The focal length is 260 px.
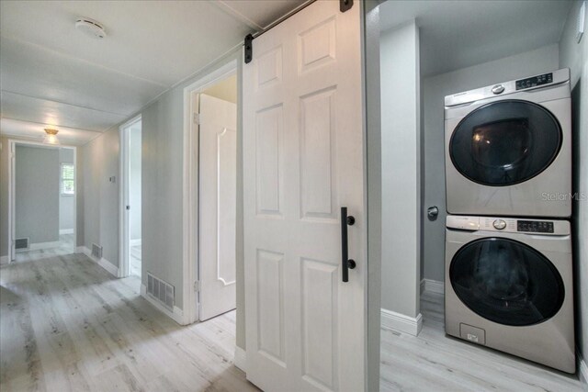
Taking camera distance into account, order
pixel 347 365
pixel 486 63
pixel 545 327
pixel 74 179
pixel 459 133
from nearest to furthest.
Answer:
pixel 347 365
pixel 545 327
pixel 459 133
pixel 486 63
pixel 74 179

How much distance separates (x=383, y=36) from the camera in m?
2.24

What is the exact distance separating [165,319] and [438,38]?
3598 mm

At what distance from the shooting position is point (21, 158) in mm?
5082

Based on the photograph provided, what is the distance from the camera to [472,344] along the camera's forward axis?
1.98 meters

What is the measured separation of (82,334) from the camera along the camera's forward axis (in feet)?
7.32

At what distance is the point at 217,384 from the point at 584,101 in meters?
2.84

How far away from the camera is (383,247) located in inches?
90.2

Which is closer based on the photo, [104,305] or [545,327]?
[545,327]

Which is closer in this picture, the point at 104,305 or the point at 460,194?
the point at 460,194

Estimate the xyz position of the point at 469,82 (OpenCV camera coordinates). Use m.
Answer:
(1.86, -1.21, 2.71)

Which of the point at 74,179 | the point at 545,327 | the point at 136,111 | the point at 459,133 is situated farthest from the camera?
the point at 74,179

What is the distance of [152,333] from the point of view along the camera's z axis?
7.36 feet

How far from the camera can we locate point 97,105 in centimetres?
291

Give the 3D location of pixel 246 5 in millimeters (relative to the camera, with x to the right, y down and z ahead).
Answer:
(-257, -1035, 1394)

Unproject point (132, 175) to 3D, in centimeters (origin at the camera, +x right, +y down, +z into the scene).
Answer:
(-398, -50, 632)

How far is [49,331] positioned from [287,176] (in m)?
2.67

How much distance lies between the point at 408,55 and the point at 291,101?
4.51 ft

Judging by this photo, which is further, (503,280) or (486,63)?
(486,63)

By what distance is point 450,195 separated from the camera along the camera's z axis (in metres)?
2.11

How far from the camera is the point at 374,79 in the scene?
1.19 metres

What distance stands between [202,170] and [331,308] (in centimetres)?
177

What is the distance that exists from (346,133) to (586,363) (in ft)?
6.59
